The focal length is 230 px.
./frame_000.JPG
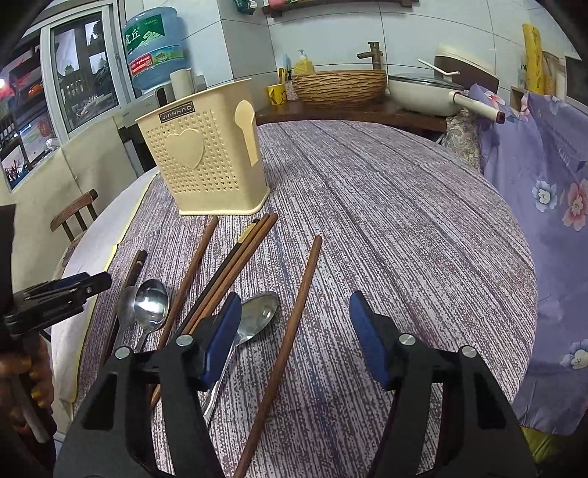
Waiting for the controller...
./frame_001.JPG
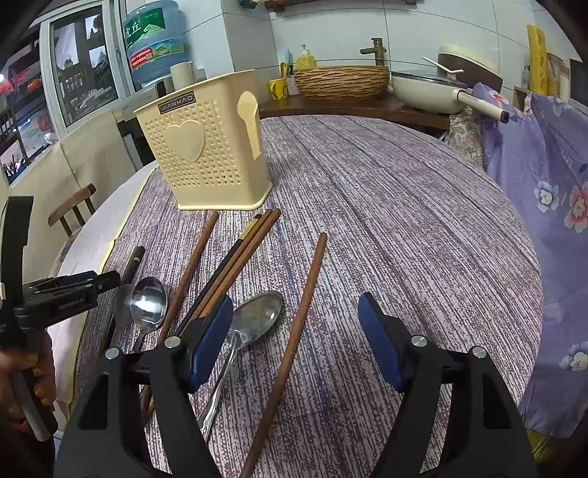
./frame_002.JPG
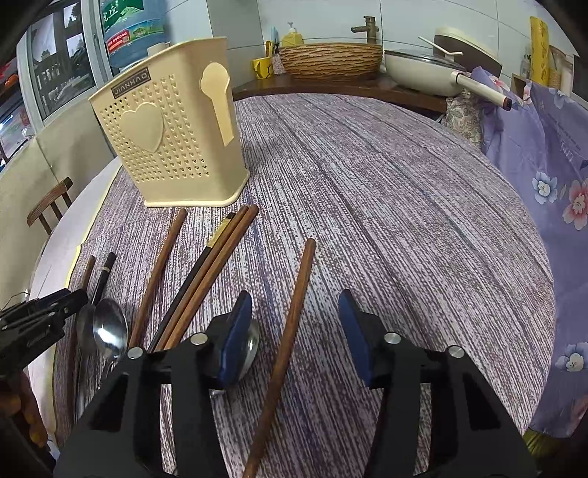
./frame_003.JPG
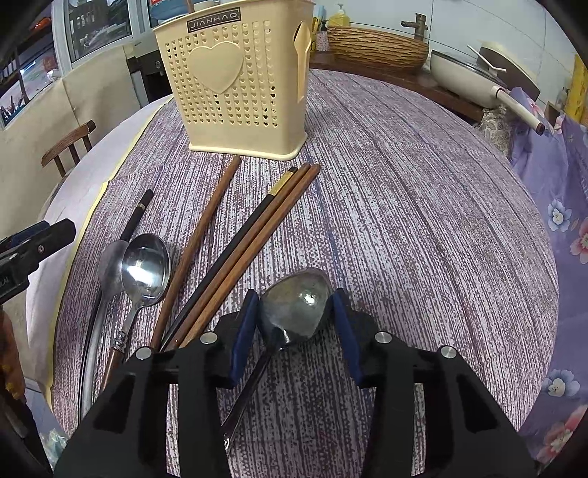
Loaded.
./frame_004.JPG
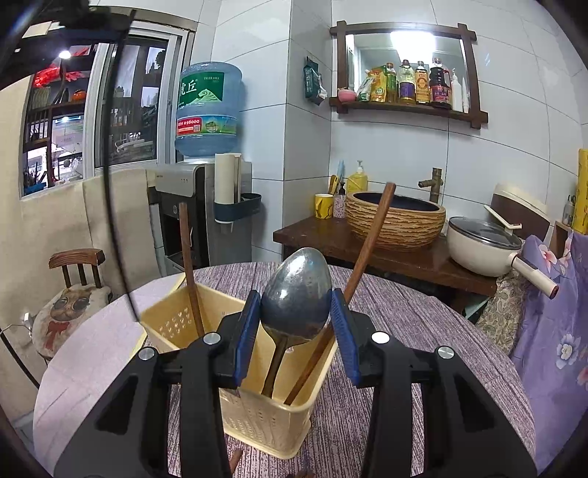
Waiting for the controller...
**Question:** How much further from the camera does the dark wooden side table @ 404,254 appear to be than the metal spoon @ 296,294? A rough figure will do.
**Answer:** around 54cm

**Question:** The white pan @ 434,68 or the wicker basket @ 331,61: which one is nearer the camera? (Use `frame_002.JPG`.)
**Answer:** the white pan

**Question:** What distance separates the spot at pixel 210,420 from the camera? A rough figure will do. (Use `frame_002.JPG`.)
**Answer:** around 4cm

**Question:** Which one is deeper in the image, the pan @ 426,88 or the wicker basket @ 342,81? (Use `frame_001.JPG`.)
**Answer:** the wicker basket

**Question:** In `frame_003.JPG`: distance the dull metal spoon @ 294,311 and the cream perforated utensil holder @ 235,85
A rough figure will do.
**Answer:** around 18cm

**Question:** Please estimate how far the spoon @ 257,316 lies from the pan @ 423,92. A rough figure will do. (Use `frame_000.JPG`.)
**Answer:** around 72cm

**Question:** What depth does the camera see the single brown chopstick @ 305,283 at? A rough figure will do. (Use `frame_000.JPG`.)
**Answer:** around 18cm

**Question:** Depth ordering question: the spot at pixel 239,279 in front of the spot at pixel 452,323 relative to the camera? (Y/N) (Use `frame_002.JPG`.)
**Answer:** N

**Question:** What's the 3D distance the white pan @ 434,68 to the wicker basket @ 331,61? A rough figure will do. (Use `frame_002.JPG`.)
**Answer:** around 31cm

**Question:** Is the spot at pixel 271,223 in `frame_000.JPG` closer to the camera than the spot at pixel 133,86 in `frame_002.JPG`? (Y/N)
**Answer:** N

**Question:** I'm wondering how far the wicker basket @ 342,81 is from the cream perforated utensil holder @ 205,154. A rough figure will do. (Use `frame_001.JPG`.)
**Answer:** around 62cm

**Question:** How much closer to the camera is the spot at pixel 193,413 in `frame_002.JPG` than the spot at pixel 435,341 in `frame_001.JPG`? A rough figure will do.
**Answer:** 8cm

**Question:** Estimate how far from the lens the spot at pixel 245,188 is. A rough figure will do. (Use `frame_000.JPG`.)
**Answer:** around 25cm

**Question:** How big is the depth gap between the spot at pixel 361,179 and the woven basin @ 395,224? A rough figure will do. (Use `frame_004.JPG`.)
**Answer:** around 37cm

